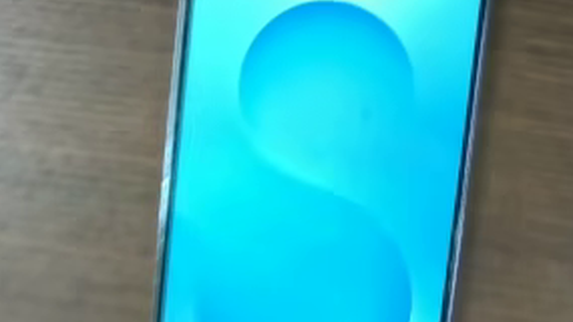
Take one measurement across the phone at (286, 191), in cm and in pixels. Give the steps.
Real span: about 7.1 cm
Edges: (166, 177), (461, 213)
Span in pixels = sqrt((461 - 166)^2 + (213 - 177)^2) = 297 px
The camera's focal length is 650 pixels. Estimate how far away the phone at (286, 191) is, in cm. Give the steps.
Distance from the camera = focal length * real span / span in pixels = 650 * 7.1 / 297 = 15.5 cm
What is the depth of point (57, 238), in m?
0.161
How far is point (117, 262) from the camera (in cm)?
16.2
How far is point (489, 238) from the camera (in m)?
0.164
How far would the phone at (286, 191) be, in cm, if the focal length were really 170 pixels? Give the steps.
Distance from the camera = focal length * real span / span in pixels = 170 * 7.1 / 297 = 4.1 cm
